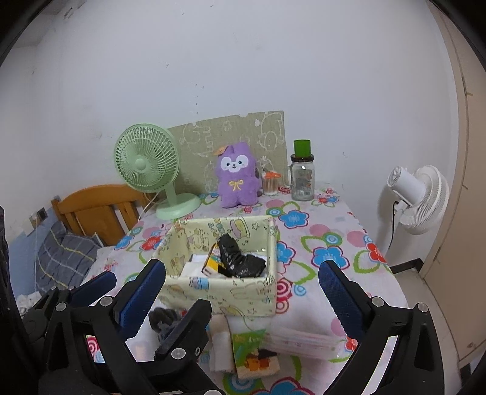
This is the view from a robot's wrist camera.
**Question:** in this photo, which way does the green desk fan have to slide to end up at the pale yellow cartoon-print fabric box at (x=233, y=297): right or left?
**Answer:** right

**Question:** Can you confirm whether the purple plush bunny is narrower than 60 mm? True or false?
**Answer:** false

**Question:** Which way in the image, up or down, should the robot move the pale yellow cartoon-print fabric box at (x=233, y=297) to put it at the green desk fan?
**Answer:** up

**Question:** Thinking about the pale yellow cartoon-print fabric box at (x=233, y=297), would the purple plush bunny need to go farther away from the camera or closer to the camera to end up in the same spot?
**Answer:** closer

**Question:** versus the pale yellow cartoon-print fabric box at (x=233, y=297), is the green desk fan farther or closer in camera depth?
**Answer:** farther

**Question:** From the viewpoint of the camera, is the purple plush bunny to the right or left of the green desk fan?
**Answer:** right

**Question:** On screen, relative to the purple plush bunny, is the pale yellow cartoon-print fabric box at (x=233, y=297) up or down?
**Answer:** down

